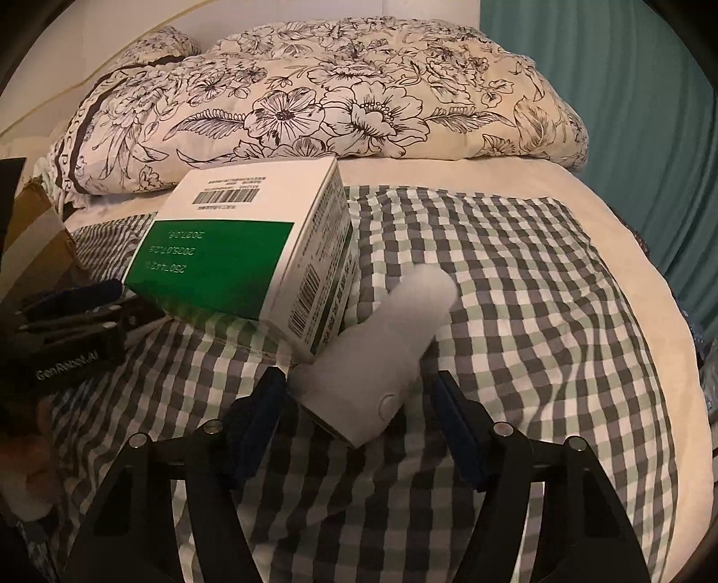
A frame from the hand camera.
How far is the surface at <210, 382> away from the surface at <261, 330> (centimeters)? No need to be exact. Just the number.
9
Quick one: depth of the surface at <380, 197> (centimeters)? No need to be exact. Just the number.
24
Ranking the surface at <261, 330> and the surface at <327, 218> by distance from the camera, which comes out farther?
surface at <327, 218>
